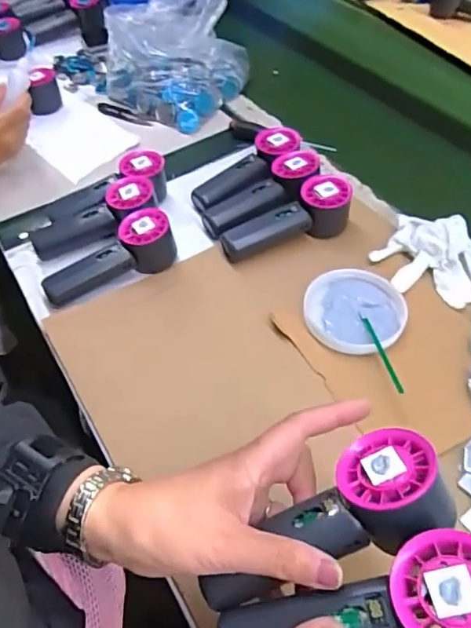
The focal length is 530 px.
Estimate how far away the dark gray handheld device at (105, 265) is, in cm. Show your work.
Edges: (41, 281), (173, 235)
Real size ≈ 15.5 cm
Apparent size = √((173 − 41)² + (281 − 235)²) = 140 px
Depth = focal length × real size ÷ apparent size = 530 × 15.5 ÷ 140 = 58.7 cm
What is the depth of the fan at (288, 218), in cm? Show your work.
Edges: (221, 235), (351, 200)
Real size ≈ 15.5 cm
Apparent size = √((351 − 221)² + (235 − 200)²) = 135 px
Depth = focal length × real size ÷ apparent size = 530 × 15.5 ÷ 135 = 60.9 cm
